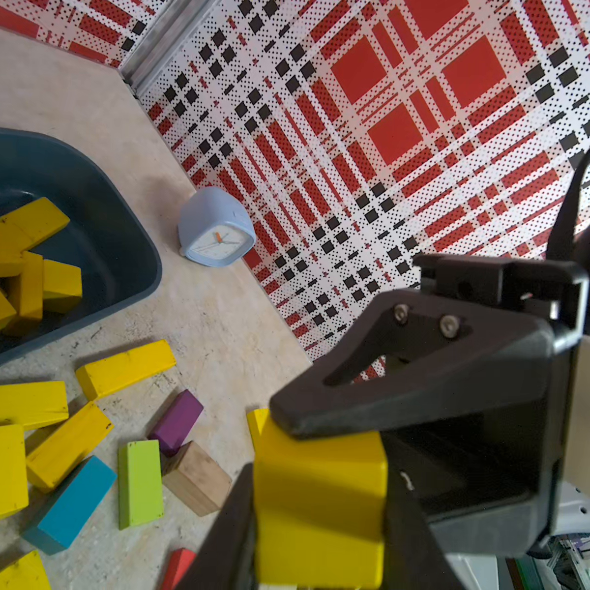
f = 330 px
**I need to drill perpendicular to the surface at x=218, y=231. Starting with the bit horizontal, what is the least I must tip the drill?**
about 1 deg

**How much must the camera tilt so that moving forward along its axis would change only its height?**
about 66 deg

